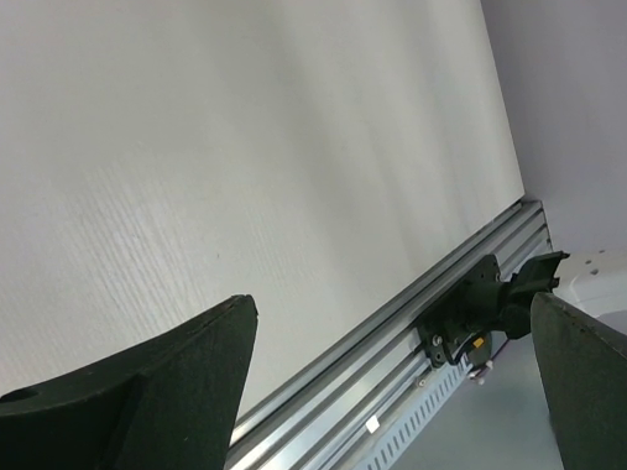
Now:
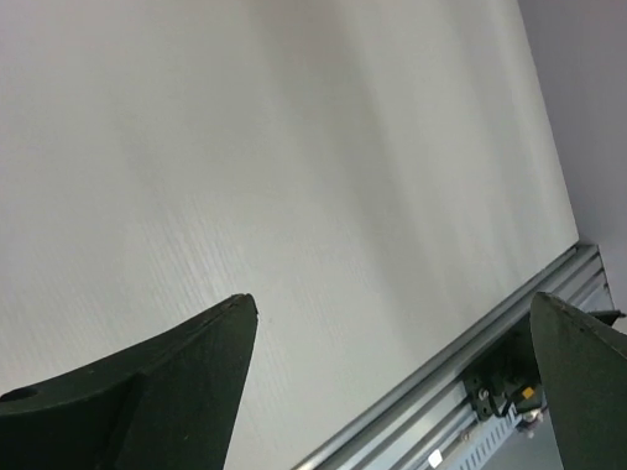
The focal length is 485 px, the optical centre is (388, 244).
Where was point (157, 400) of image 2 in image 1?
on the gripper
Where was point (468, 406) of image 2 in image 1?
[421, 353]
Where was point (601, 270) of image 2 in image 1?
[544, 225]
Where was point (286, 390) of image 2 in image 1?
hidden
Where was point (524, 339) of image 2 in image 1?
[476, 288]
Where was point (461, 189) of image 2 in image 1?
[411, 134]
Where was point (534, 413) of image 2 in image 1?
[483, 363]
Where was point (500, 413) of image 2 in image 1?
[453, 360]
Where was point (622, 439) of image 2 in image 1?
on the gripper
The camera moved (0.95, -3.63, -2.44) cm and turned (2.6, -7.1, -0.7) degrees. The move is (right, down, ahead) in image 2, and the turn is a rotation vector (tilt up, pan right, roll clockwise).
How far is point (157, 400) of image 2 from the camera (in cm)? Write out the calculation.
Same point in image 1: it moves with the camera, so can't triangulate
Estimated depth ≈ 8.8 cm
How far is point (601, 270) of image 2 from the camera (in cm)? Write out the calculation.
Same point in image 1: (544, 225)
Lens distortion: small
Without the rotation = (544, 225) rotated by (-2.6, 7.1, 0.7) degrees = (613, 249)
Parallax in y = 249 - 270 = -21 px
Pixels from centre = 249 - 244 = 5 px
Depth = (focal length × move down - pixels from centre × move ahead) / parallax = (485 × (-3.63) - 5 × (-2.44)) / (-21) = (-1760.55 - (-12.2)) / (-21) = -1748.35 / (-21) = 83.3 cm
